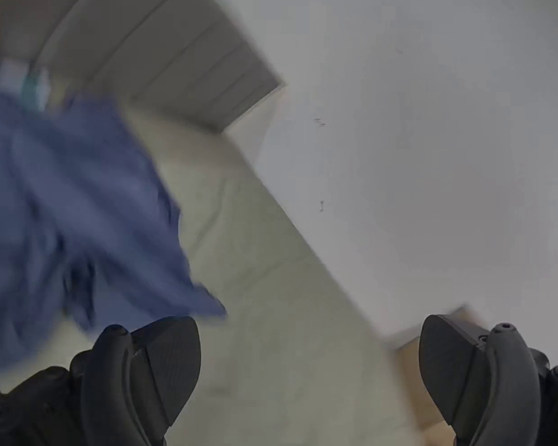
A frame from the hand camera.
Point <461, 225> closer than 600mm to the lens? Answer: no
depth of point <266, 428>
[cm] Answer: approx. 34.1cm
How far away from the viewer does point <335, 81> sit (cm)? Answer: approx. 106.7cm
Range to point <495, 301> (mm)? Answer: approx. 1052mm
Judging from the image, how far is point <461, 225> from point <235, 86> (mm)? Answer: approx. 1206mm
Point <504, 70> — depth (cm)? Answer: approx. 81.3cm
